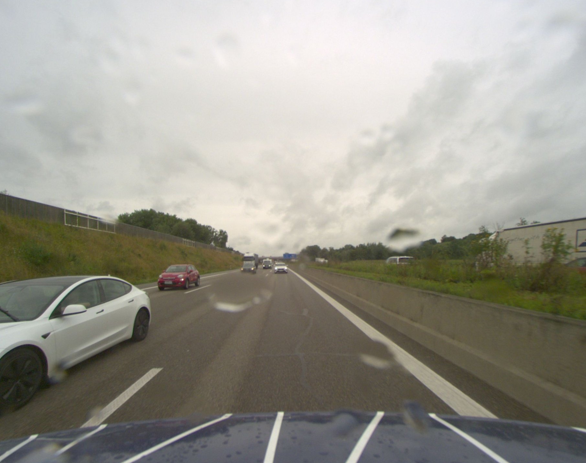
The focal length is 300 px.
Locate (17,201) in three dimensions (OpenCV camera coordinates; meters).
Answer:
(-26.32, -2.82, 27.55)

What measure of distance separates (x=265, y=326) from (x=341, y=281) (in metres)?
5.90

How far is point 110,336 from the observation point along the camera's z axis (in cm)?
474

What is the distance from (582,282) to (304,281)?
1821 centimetres

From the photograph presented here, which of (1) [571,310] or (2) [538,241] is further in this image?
(2) [538,241]

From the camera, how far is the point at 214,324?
308 inches

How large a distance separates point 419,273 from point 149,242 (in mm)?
48805

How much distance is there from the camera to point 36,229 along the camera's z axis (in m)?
26.1

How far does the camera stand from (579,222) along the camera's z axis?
1752cm

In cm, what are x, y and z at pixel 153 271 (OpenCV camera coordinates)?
(-1745, 502, 3558)

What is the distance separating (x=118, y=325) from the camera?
499cm

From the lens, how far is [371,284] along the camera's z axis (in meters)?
8.70

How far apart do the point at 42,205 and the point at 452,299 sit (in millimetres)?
38944

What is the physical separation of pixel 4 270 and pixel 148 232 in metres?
39.0

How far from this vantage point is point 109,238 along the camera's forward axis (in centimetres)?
3787

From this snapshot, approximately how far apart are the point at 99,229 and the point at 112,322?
41.4 meters

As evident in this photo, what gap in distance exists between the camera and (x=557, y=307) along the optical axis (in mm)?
4429

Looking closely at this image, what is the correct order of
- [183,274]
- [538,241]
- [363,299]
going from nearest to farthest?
[363,299] → [183,274] → [538,241]

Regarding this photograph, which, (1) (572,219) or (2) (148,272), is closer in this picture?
(1) (572,219)

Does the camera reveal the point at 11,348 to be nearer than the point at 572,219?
Yes

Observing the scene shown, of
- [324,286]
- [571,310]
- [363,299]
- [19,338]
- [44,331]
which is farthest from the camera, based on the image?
[324,286]

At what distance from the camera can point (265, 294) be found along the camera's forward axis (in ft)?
48.6

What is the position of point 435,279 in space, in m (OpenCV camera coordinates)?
(4.09, 1.42, 8.58)
